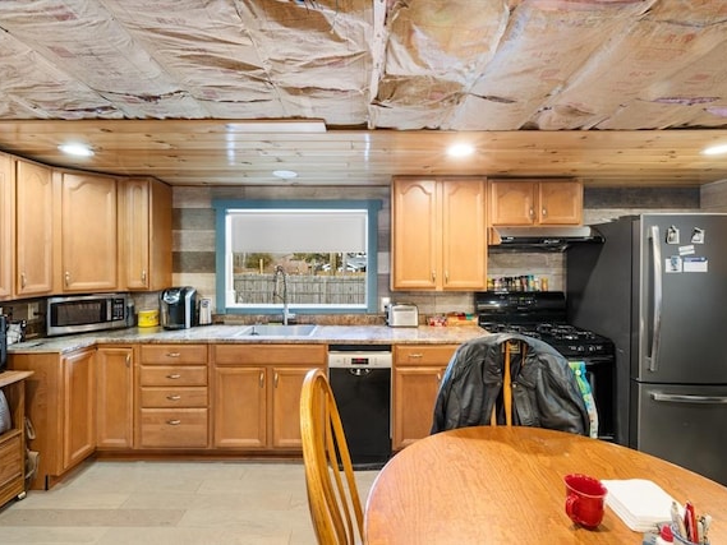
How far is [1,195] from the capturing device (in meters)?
2.46

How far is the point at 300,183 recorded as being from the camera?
139 inches

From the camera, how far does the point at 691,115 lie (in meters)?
1.94

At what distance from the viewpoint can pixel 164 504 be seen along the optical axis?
2.47m

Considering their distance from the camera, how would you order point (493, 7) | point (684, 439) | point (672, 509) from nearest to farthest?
point (672, 509) → point (493, 7) → point (684, 439)

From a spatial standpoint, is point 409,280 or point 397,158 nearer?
point 397,158

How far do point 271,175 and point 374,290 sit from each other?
1.33 m

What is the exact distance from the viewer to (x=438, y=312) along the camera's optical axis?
365cm

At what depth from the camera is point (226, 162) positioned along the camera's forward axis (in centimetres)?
283

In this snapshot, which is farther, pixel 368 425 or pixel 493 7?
pixel 368 425

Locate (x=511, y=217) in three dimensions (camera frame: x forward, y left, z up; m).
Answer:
(3.28, -1.20, 0.44)

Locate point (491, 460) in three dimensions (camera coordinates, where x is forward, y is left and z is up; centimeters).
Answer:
(139, -44, -64)

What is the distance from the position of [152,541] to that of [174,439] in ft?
2.86

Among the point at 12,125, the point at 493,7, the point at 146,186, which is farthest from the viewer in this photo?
the point at 146,186

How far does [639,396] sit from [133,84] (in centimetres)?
329

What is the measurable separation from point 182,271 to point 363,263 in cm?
164

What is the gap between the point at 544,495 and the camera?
1172mm

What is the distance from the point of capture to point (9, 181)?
2519 mm

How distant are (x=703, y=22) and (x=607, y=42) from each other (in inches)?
9.7

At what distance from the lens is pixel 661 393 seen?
2.62 m

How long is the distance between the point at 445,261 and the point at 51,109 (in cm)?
263

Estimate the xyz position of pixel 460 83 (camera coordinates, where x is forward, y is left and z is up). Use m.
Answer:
(1.62, -0.39, 0.75)

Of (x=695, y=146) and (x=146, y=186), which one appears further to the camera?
(x=146, y=186)
